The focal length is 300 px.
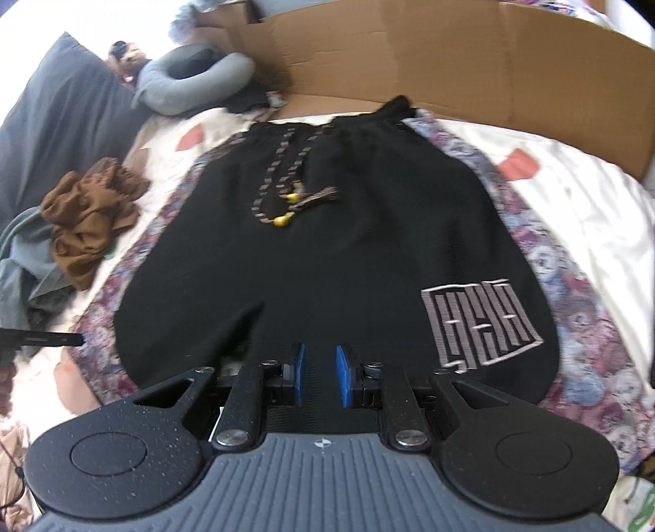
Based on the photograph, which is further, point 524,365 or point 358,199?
point 358,199

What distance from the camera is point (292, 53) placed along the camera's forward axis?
534 mm

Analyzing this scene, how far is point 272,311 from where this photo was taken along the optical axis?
27.8 centimetres

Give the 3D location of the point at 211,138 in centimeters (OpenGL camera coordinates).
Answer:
(-22.2, 27.1, -51.6)

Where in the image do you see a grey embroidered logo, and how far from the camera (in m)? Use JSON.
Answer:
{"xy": [483, 323], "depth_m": 0.222}

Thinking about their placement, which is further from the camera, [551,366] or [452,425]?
[551,366]

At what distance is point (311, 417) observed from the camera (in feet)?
0.714

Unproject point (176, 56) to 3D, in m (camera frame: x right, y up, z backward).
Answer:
(-0.382, 0.567, -0.551)

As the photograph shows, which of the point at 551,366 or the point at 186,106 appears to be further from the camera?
the point at 186,106

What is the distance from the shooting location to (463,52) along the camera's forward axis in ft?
1.026

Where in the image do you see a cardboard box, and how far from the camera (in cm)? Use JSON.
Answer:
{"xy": [450, 61], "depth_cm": 34.1}

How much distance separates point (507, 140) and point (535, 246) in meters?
0.189

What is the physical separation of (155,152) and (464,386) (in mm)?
689

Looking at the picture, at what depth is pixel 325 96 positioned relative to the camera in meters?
0.590

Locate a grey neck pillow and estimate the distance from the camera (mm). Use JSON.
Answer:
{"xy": [184, 82], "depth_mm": 502}

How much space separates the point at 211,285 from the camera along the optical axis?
1.086 ft

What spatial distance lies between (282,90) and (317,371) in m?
0.702

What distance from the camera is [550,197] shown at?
10.57 inches

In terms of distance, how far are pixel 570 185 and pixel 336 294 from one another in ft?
1.001

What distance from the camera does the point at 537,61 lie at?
23.8 centimetres

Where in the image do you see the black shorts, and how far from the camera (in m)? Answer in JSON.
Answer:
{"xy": [328, 246], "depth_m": 0.301}
